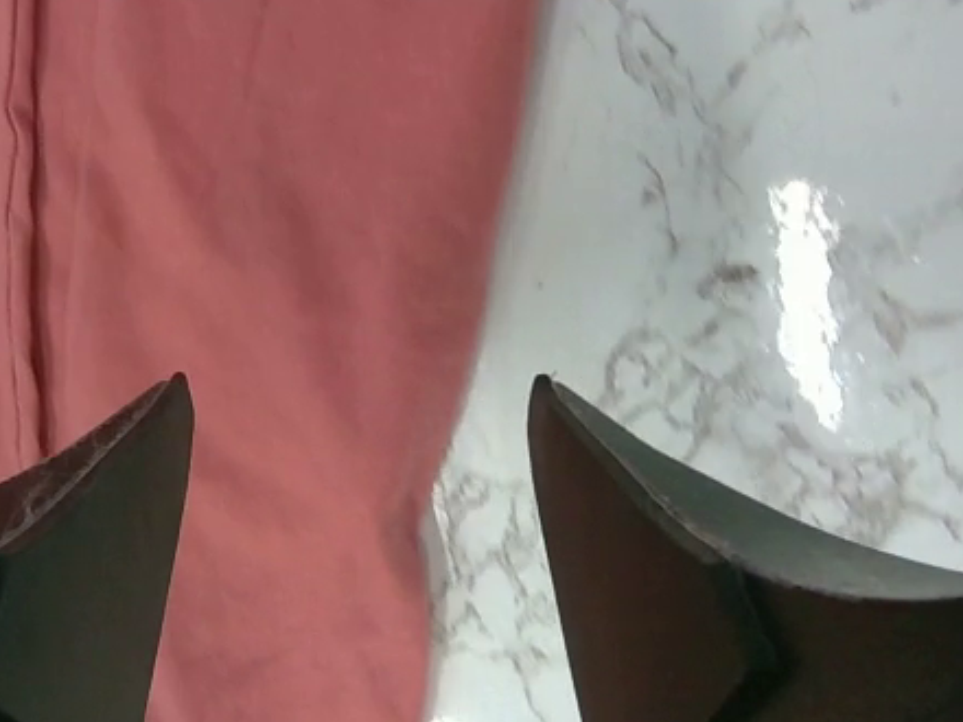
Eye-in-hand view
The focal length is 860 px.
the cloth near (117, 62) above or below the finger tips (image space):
above
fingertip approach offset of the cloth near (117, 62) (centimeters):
11.5
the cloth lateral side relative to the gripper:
left
